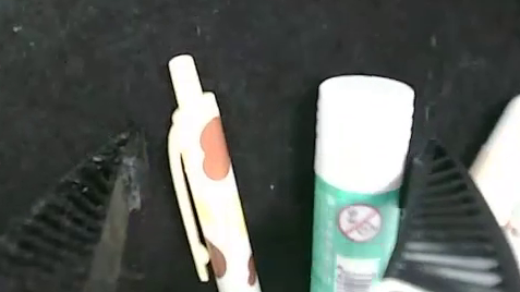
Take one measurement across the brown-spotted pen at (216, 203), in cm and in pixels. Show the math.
Real span ≈ 1.6 cm
Edge pixels: (180, 212), (239, 198)
Span in pixels = √((239 - 180)² + (212 - 198)²) = 61 px
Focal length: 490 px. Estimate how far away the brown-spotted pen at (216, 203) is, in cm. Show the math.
Depth = focal length · real span / span in pixels = 490 · 1.6 / 61 = 12.9 cm
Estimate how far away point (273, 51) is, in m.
0.12
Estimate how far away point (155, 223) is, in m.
0.13
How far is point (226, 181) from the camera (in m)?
0.12
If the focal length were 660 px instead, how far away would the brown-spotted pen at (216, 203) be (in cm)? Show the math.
Depth = focal length · real span / span in pixels = 660 · 1.6 / 61 = 17.3 cm
